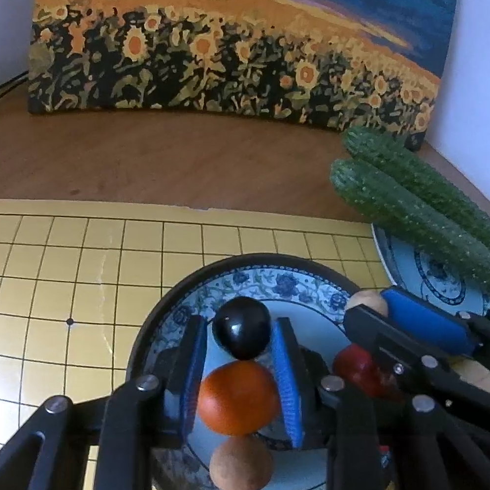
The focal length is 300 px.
Would a small pan to the left move the yellow grid board at (53, 266) closer to the edge of the picture? Answer: no
If the sunflower painting and the black plum were lined up directly in front of the lens without changing how far each is from it, which would be at least partly hidden, the sunflower painting or the black plum? Answer: the sunflower painting
Suppose a person claims the sunflower painting is farther from the lens than the orange fruit at (238, 399). Is that person right or wrong? Answer: right
I want a half-size crop that excludes the part of the yellow grid board at (53, 266). Which half do I discard, right or left? Answer: left
